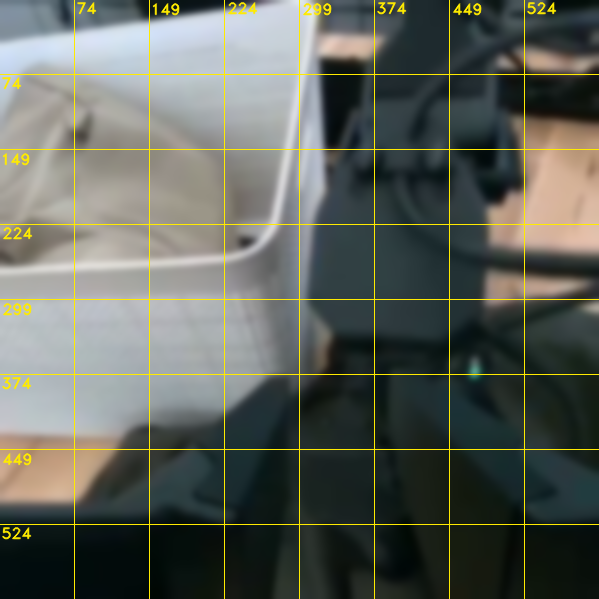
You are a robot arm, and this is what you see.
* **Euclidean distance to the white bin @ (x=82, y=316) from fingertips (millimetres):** 225
